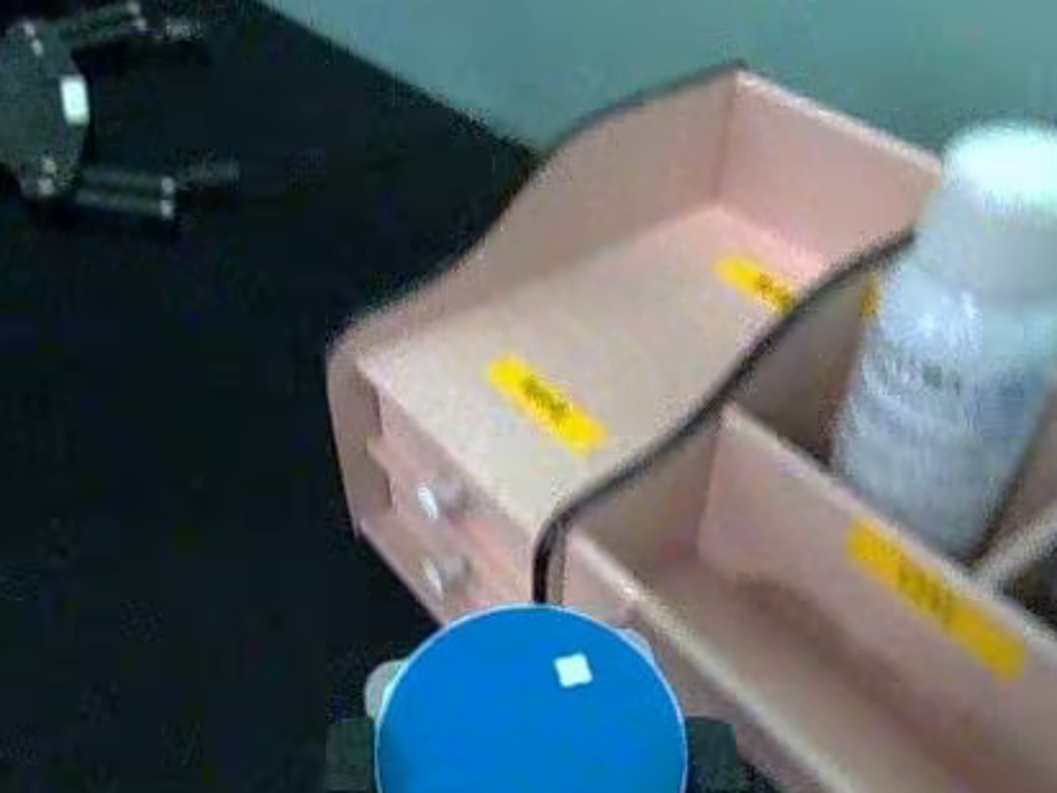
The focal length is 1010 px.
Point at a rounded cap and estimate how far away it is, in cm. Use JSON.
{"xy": [1022, 204], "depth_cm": 20.6}
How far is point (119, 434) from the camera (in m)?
0.440
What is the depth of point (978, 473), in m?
0.249
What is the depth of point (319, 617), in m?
0.366
